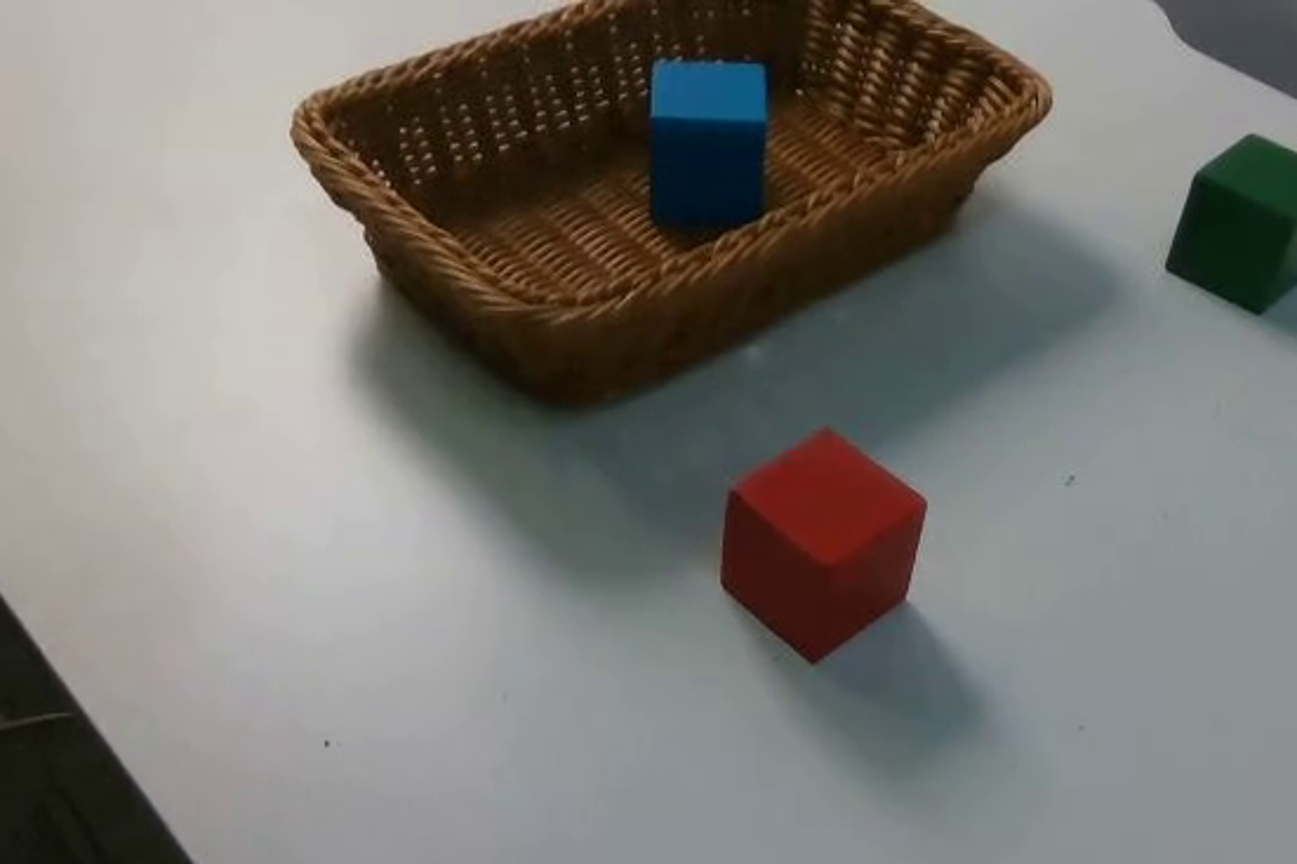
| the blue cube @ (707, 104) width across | 4.9 cm |
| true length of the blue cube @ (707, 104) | 7.0 cm |
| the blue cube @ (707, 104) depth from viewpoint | 62.4 cm |
